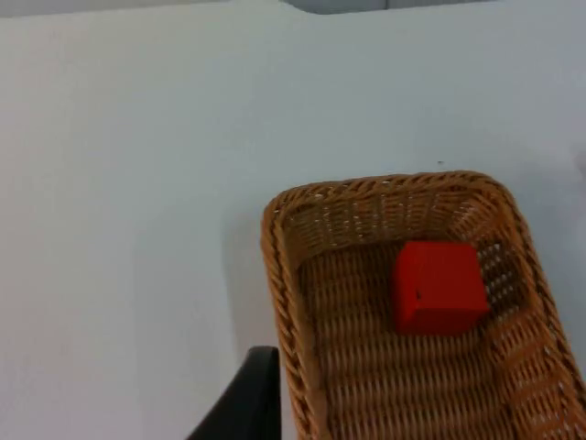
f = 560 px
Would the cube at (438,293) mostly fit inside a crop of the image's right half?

yes

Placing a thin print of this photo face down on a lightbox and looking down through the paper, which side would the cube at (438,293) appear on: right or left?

left

